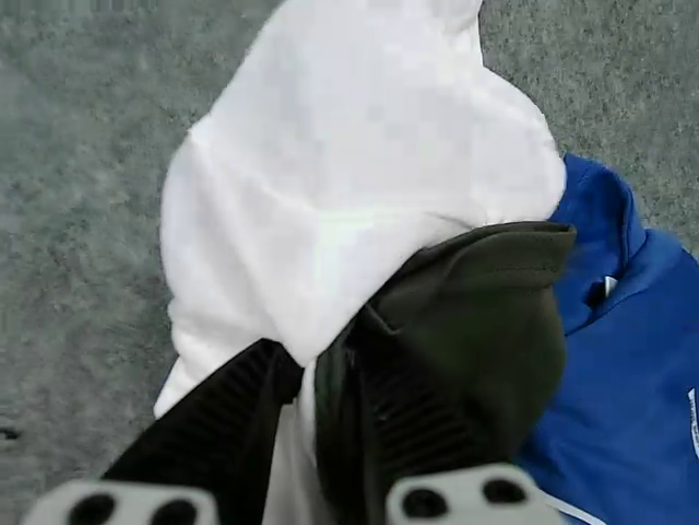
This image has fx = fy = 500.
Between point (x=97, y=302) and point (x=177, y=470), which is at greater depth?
Point (x=97, y=302).
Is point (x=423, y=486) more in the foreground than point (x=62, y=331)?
Yes.
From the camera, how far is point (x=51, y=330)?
About 20 cm.
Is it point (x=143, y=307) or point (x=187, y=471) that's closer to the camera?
Point (x=187, y=471).
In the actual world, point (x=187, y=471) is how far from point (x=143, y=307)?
About 14 cm.
